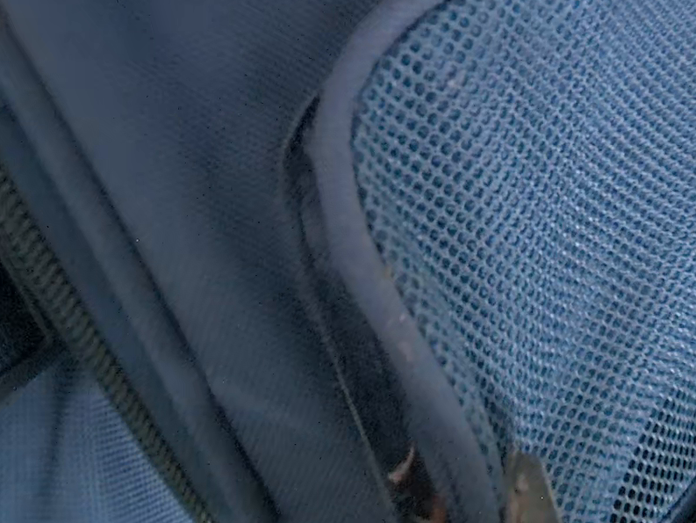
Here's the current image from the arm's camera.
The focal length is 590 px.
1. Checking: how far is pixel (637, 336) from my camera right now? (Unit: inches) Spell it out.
Four inches.
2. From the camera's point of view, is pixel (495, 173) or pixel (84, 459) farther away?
Pixel (84, 459).
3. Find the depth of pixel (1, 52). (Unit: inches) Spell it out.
Three inches.
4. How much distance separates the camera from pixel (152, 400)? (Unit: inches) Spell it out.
Four inches.
